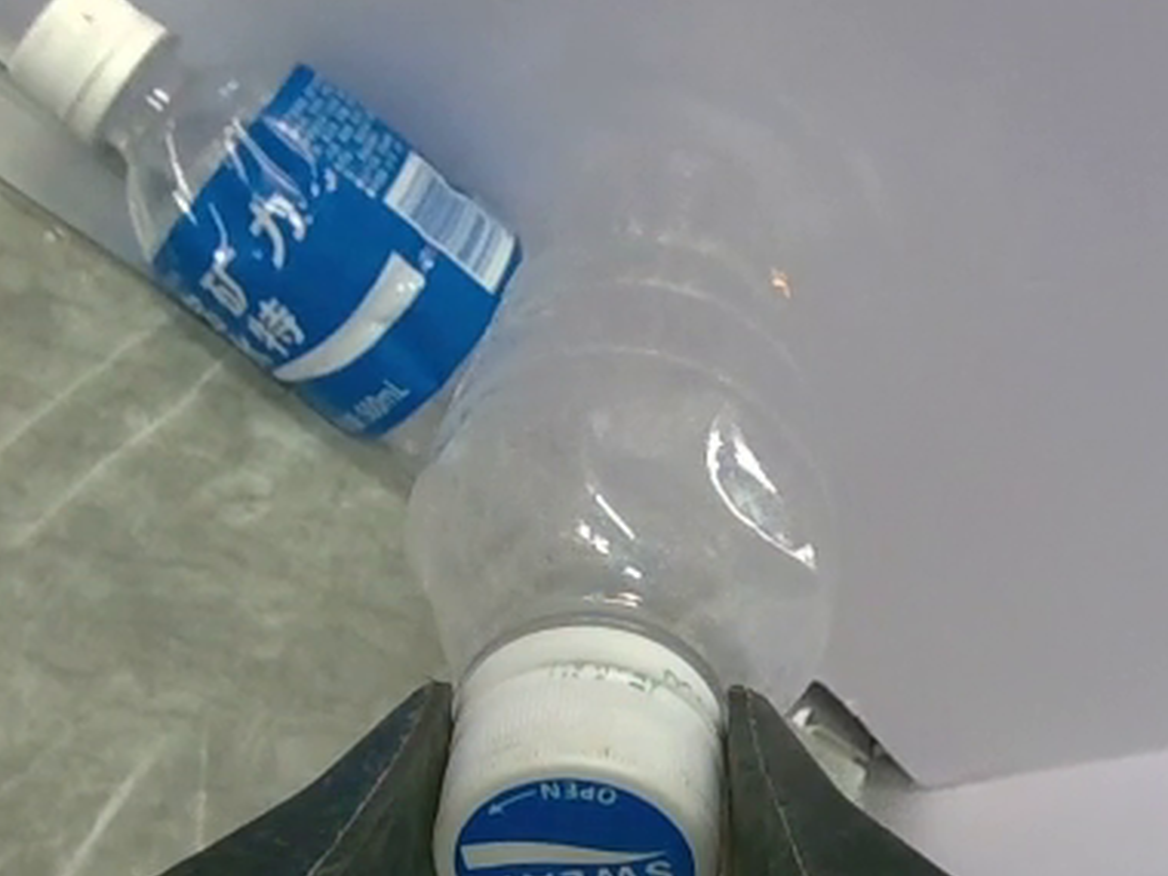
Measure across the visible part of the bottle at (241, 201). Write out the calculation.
Real size: about 5.9 cm
Endpoints: (170, 290), (334, 87)
Apparent size = sqrt((334 - 170)^2 + (290 - 87)^2) = 261 px
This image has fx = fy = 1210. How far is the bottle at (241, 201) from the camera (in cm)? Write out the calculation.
Distance = focal length * real size / apparent size = 1210 * 5.9 / 261 = 27.4 cm
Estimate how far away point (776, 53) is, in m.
0.25
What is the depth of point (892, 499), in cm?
35.1
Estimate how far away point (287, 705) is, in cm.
28.9
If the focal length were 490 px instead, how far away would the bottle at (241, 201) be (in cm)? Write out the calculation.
Distance = focal length * real size / apparent size = 490 * 5.9 / 261 = 11.1 cm
